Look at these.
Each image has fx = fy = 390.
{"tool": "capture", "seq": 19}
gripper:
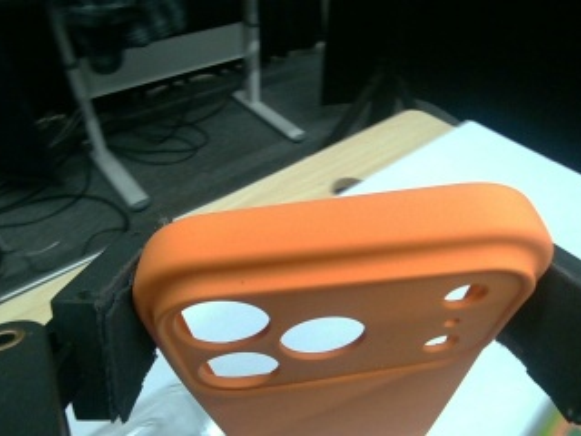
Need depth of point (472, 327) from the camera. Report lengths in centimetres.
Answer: 7.9 centimetres.
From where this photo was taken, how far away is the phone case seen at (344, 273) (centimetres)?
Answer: 6.3 centimetres.
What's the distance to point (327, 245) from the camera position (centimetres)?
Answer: 6.2 centimetres.
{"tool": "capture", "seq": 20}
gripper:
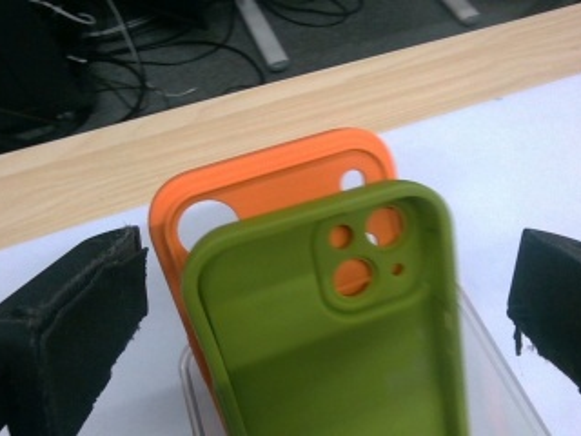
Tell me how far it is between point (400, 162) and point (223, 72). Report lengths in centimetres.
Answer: 115.9 centimetres.
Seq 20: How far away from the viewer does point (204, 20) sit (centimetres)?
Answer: 128.7 centimetres.
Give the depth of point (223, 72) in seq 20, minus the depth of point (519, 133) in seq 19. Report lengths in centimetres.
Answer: 18.4 centimetres.
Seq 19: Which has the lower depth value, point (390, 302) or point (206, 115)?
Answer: Point (390, 302).
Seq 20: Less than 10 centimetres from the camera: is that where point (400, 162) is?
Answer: No.
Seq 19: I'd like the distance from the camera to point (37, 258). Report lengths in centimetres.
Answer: 120.9 centimetres.
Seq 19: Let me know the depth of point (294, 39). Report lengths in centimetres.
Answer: 230.6 centimetres.
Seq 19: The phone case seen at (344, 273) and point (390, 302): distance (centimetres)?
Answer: 1.2 centimetres.
